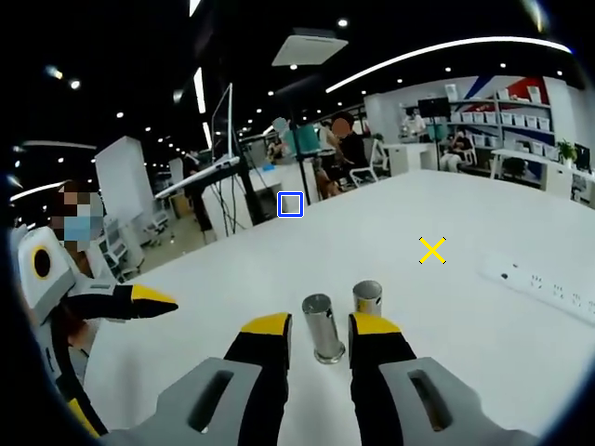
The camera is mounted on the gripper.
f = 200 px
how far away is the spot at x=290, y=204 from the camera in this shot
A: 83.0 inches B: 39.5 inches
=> A
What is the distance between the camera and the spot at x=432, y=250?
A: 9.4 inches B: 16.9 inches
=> A
